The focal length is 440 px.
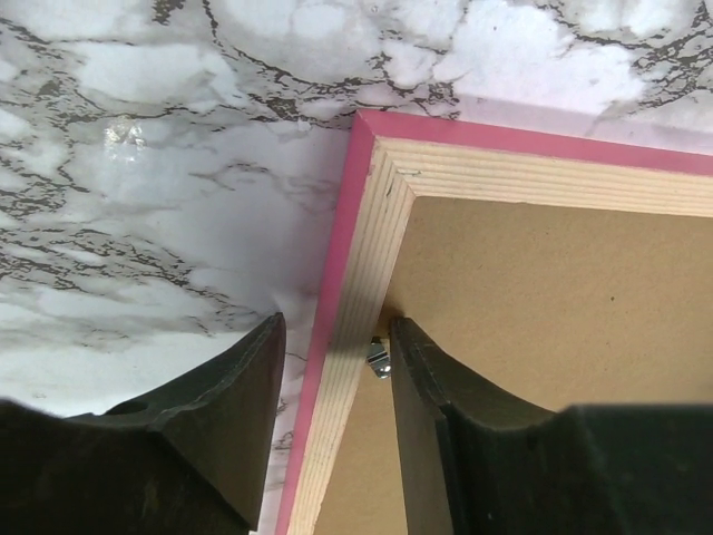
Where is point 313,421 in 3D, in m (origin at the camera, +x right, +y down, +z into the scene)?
(-0.017, 0.055, 0.161)

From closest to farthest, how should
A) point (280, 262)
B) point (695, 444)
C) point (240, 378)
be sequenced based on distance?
point (695, 444) < point (240, 378) < point (280, 262)

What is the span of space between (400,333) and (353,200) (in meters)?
0.040

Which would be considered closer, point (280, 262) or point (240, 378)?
point (240, 378)

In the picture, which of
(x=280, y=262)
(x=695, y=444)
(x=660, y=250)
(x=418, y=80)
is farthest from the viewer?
(x=660, y=250)

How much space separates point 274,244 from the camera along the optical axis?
0.432 ft

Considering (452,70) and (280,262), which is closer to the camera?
(452,70)

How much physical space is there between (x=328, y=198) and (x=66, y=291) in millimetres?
80

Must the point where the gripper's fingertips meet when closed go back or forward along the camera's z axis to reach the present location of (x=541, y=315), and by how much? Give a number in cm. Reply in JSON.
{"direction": "forward", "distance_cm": 2.0}

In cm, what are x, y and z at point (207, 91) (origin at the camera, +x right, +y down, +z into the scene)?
(-3.5, -4.2, 10.1)

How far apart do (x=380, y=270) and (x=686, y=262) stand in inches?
5.13

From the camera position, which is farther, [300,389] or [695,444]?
[300,389]

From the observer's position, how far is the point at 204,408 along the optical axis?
0.072 m

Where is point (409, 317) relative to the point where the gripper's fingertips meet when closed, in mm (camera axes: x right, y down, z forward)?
(23, -4, 0)

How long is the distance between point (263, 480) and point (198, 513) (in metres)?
0.037

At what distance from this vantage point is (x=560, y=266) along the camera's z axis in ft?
0.507

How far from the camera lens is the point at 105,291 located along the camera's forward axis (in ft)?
0.417

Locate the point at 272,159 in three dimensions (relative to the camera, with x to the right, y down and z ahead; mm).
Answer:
(-23, -30, 115)

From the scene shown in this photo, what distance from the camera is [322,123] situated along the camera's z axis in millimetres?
112

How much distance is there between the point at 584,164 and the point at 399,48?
58 millimetres

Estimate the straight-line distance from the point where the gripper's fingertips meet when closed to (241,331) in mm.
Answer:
34

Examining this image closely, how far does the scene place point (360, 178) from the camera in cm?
10.9

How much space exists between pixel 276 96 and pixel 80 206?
57 mm

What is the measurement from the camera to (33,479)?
3.5 centimetres

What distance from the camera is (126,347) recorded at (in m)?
0.142

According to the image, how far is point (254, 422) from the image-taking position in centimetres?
9.5

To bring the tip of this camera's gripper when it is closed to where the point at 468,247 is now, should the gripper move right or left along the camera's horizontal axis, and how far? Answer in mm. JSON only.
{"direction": "right", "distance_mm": 41}
